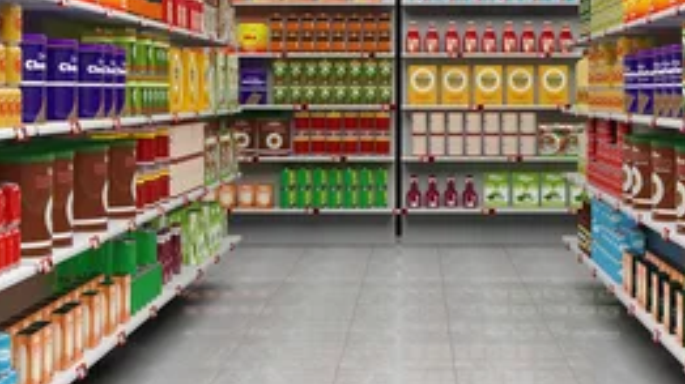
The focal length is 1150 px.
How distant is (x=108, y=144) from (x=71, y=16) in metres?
0.65

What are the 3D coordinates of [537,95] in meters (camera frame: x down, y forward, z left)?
(-0.86, 10.07, -1.73)

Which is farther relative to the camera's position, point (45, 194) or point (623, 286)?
point (623, 286)

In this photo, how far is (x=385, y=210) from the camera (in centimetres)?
1036

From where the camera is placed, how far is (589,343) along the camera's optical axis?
247 inches

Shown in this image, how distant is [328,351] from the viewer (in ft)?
20.3

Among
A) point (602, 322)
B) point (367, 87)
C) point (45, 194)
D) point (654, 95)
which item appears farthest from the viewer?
point (367, 87)

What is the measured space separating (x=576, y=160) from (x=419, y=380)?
506 cm

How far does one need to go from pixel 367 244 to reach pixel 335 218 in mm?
469

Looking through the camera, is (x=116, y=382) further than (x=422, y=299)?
No

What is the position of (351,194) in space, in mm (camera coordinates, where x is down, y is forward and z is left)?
(19, 10390, -87)

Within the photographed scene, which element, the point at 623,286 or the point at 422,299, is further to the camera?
the point at 422,299

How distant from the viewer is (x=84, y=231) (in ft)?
16.7

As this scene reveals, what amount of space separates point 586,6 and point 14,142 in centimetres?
441

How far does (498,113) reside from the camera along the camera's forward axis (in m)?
10.1

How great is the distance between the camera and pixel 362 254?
9.74 m

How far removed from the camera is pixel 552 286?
817cm

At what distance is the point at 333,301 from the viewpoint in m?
7.63

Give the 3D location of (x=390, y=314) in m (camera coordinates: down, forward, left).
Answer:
(0.75, 7.16, -0.30)

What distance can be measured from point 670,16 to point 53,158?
2.77 meters

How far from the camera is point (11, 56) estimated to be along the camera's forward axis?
4155mm

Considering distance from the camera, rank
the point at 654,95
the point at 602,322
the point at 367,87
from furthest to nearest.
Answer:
the point at 367,87
the point at 602,322
the point at 654,95

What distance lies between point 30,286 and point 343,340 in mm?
1813
